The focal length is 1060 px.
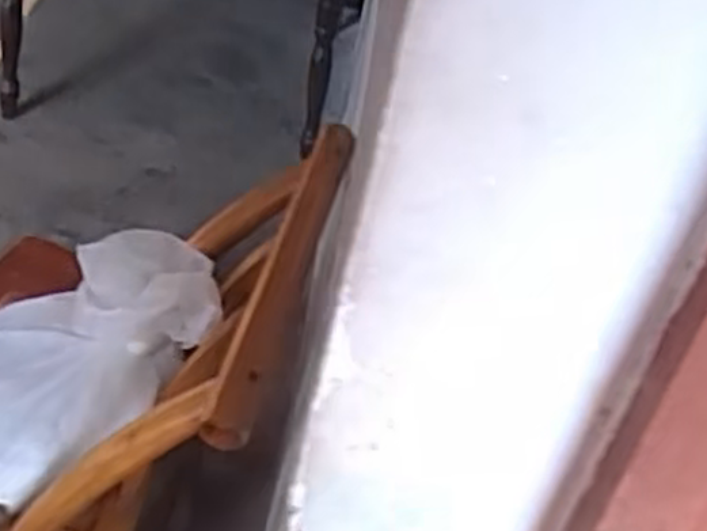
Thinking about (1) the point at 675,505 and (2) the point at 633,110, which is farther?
(1) the point at 675,505

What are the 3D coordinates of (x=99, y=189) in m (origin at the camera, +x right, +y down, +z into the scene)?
(-0.490, -0.150, 2.056)

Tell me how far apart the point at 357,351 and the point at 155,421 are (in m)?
0.34

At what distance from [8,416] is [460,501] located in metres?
0.56

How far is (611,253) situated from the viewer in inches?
21.44

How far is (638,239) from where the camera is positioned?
1.755 ft

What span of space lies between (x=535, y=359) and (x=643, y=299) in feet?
0.25

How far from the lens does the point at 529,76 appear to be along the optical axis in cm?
48.5

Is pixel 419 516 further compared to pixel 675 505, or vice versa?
pixel 419 516

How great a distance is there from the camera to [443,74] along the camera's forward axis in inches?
19.35

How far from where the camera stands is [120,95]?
7.422 ft

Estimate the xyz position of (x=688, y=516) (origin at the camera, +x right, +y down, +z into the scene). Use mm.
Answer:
(192, 142, 615)

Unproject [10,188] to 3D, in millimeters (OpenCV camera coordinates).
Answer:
(-651, -150, 2020)

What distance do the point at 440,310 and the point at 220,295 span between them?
0.50 m

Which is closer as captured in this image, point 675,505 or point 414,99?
point 414,99

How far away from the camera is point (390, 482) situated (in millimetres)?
689

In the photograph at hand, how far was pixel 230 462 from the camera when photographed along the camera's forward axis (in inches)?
67.23

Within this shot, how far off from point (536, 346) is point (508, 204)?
0.345 feet

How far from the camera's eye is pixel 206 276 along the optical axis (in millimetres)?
1047

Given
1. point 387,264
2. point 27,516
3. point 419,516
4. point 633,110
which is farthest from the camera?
point 27,516

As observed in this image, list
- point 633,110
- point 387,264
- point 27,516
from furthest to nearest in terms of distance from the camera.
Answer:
1. point 27,516
2. point 387,264
3. point 633,110

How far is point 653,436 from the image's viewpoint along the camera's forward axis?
0.57 metres

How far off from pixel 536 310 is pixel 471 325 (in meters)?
0.04
